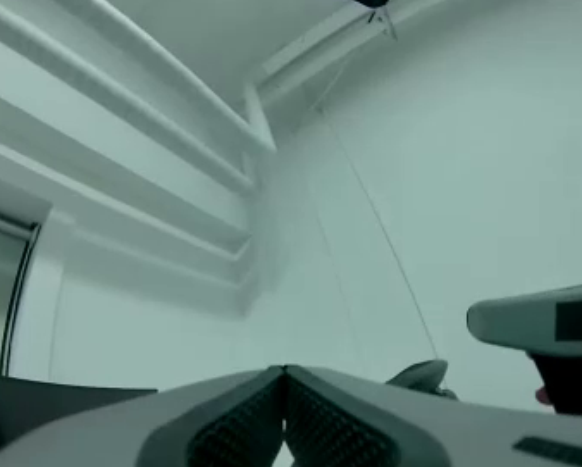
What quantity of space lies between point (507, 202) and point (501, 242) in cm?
17.9

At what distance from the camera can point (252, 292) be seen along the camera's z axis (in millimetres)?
1372

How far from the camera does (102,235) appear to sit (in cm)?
81.4

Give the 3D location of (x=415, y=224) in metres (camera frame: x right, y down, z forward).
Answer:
(0.565, -0.040, 1.120)

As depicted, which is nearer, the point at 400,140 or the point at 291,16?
the point at 400,140

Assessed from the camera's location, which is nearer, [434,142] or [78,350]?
[78,350]

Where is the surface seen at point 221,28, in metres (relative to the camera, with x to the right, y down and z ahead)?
(-0.469, -1.434, 1.503)

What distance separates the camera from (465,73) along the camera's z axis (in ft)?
3.987

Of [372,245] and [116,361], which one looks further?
[372,245]

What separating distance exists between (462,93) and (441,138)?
334 millimetres

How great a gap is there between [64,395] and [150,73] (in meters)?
0.823

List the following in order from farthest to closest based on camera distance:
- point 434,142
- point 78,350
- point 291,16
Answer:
point 291,16, point 434,142, point 78,350

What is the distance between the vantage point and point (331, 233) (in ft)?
4.384

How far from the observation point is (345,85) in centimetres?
169.5

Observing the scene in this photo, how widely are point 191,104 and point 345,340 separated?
1.104m

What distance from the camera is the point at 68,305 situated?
614 mm

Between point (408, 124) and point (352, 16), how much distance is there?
0.705m

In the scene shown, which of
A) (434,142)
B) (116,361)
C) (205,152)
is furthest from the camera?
(434,142)

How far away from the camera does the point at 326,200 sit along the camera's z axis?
1.429 meters

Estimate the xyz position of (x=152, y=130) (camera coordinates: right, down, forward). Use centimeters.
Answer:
(-46.3, -35.1, 77.6)

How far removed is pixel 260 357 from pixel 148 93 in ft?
5.400

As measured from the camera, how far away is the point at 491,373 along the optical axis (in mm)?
754

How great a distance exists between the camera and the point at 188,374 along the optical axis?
88.2 centimetres
